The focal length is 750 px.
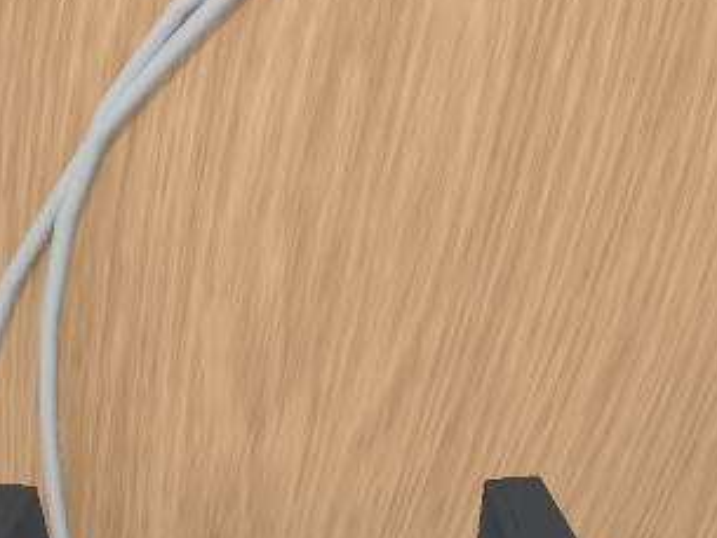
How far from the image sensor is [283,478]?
218mm

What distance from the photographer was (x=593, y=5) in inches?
7.31

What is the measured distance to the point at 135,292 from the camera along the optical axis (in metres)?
0.202

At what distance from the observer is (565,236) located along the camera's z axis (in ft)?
0.662

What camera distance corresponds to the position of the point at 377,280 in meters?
0.203

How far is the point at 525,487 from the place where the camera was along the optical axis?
0.360 feet

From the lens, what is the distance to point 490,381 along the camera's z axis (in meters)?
0.212

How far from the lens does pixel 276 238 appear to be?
0.655 feet
